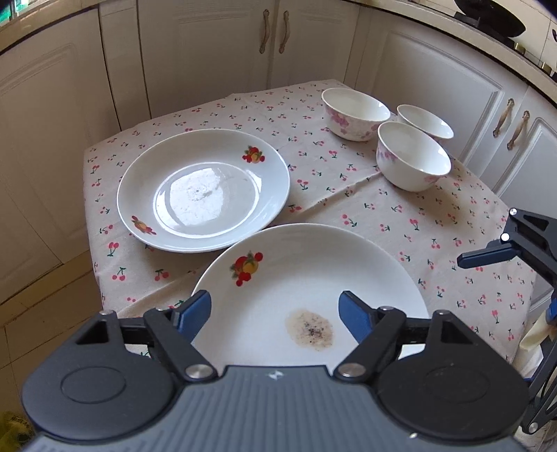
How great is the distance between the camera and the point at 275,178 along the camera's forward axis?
274mm

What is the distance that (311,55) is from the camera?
0.727 m

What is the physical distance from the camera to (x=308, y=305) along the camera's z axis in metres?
0.204

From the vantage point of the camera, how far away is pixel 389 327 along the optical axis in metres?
0.085

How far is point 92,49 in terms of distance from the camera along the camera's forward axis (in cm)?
34.5

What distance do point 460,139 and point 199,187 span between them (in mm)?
823

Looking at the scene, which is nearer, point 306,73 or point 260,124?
point 260,124

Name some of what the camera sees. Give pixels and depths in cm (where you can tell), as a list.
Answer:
- clean plate (204,190): 28.5 cm
- tablecloth (348,195): 29.5 cm
- bowls (413,160)

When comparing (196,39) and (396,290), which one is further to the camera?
(196,39)

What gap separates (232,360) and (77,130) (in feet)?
2.088

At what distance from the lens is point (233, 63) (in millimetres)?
607

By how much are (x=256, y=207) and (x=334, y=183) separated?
0.106 meters

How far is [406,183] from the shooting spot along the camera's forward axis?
0.292 meters

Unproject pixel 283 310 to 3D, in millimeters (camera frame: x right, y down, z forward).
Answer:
(6, 61, 201)

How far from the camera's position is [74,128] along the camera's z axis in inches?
17.59

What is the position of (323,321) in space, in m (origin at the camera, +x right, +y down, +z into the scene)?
(0.038, 0.070, 0.196)

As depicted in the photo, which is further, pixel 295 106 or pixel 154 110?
pixel 154 110

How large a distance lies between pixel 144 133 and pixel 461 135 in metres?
0.876
